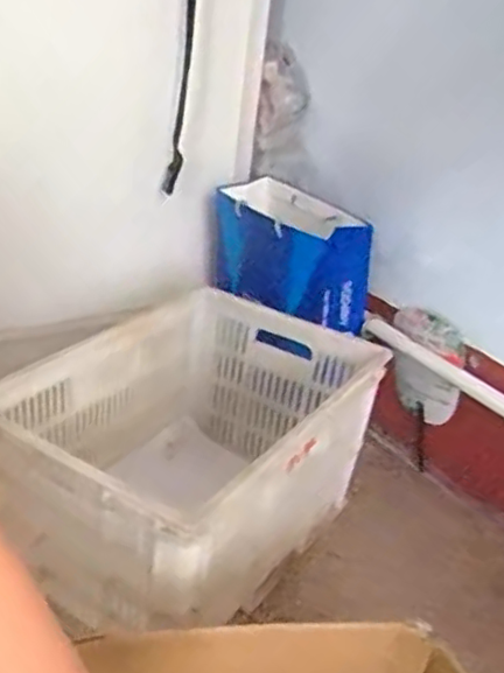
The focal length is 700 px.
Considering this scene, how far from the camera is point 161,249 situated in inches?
52.12

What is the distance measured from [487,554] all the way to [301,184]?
2.268ft

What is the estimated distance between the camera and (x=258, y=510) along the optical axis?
2.381 ft

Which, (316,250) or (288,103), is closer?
(316,250)

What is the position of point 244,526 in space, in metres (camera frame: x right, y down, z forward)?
(-0.007, 0.198, 0.710)

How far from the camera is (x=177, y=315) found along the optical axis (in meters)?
1.045

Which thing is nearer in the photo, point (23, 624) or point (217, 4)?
point (23, 624)

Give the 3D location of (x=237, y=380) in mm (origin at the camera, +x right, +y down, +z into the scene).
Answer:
(-24, 74, 1133)

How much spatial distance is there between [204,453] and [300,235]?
0.380 metres

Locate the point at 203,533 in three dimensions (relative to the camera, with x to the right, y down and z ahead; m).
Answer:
(-0.043, 0.181, 0.621)

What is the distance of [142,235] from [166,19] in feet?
1.111

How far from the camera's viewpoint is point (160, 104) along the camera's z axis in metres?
1.254

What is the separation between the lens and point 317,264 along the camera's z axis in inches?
45.26

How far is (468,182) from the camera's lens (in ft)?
4.477

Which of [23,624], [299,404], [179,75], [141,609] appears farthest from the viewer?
[179,75]

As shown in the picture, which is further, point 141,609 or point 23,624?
point 141,609

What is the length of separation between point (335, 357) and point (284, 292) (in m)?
0.230

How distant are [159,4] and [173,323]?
518mm

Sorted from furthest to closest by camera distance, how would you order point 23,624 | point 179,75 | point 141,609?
point 179,75 > point 141,609 > point 23,624

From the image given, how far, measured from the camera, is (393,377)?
120.4cm

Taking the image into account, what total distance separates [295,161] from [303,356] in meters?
0.407

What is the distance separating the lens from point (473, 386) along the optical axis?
107.0 centimetres

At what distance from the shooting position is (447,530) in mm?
1120
